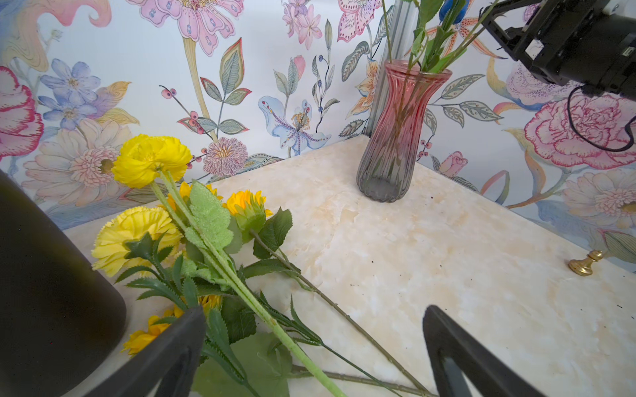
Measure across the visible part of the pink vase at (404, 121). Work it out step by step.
Physical size ~ 20.5 cm
Endpoints: (385, 201), (417, 70)
Size in pixels = sqrt((417 - 385)**2 + (201 - 70)**2) = 135 px
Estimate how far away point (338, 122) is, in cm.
61.9
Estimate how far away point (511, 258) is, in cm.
35.2
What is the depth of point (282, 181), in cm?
45.3
